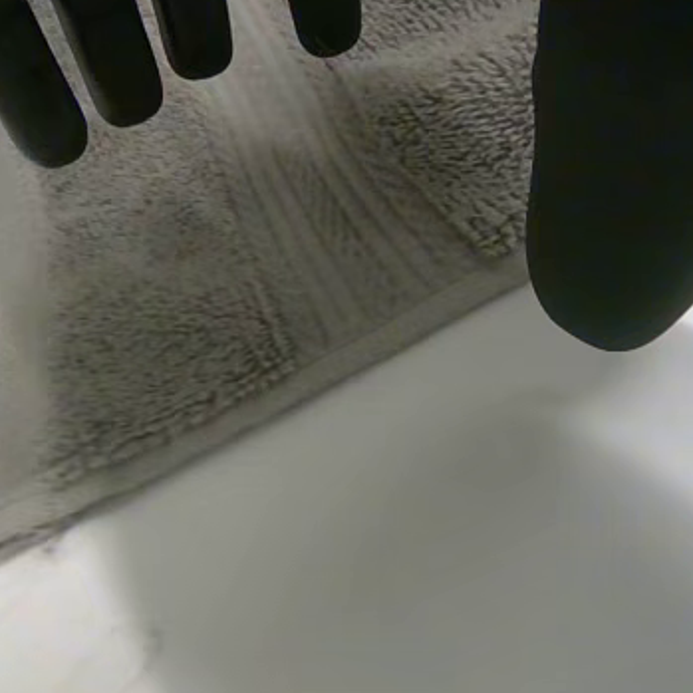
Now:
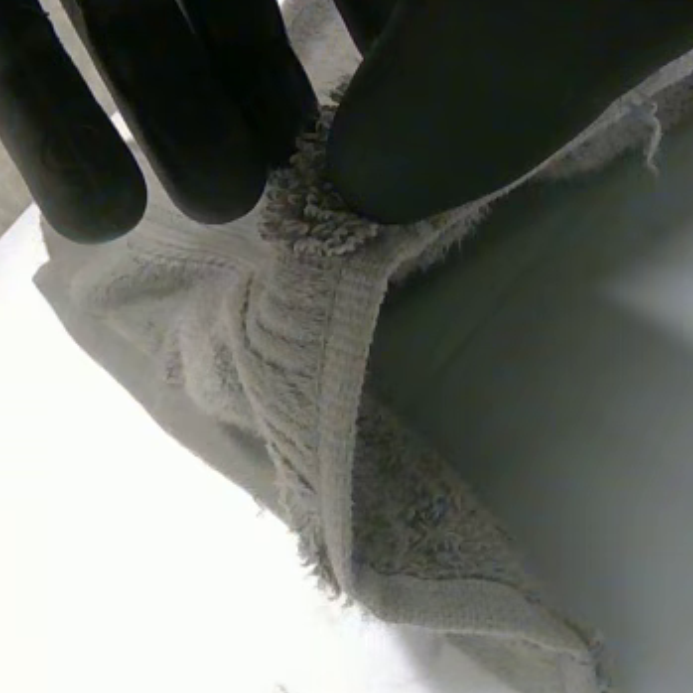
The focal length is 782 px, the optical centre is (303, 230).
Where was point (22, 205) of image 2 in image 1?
out of view
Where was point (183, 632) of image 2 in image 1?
out of view
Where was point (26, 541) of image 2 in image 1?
out of view
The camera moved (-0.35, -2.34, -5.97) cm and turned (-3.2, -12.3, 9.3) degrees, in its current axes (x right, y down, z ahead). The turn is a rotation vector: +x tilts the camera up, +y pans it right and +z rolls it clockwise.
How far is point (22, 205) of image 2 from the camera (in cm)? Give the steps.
Match in image 1: out of view, so can't triangulate
Depth ≈ 68.2 cm
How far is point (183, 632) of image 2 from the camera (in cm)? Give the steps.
Match in image 1: out of view, so can't triangulate
Depth ≈ 20.3 cm
